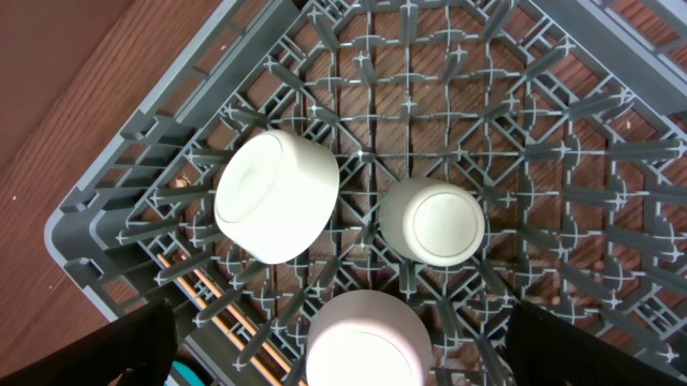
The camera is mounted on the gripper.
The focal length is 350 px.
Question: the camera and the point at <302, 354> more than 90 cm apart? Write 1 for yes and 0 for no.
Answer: 0

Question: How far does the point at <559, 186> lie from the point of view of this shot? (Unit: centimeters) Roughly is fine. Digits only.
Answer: 34

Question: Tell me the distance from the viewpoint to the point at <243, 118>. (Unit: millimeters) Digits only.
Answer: 351

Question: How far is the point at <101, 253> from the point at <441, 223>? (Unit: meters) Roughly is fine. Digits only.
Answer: 0.34

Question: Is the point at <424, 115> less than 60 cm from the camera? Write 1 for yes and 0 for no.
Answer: 1

